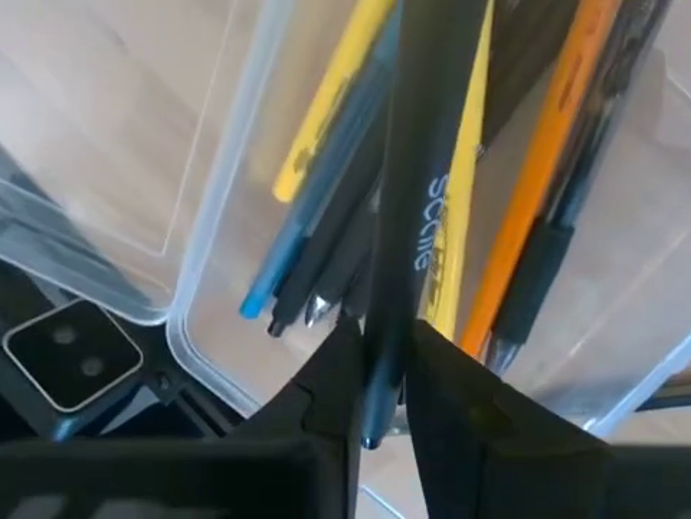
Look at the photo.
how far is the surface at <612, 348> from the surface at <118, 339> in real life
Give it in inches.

Approximately 7.6 in.

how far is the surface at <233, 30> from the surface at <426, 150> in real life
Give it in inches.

Approximately 4.7 in.

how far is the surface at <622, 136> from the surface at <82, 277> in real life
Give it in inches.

Approximately 8.7 in.

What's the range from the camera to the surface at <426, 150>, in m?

Approximately 0.068 m.

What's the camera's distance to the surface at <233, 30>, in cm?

Approximately 15.8 cm.

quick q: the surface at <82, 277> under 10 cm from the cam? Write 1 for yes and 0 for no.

0

